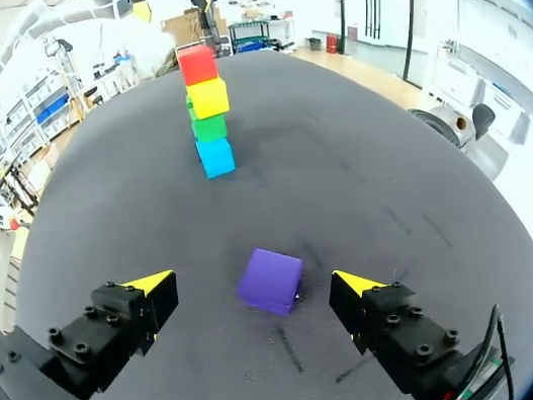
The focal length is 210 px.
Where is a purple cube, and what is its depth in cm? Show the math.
Pixel: (270, 282)
Opposite edges: (243, 273), (298, 289)
Apparent span = √((298 − 243)² + (289 − 273)²) = 57 px
Actual span ≈ 3.0 cm
Distance = focal length × actual span / apparent span = 210 × 3.0 / 57 = 11.1 cm
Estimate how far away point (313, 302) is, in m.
0.13
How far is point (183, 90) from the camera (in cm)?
41.5
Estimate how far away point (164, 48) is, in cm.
284.4
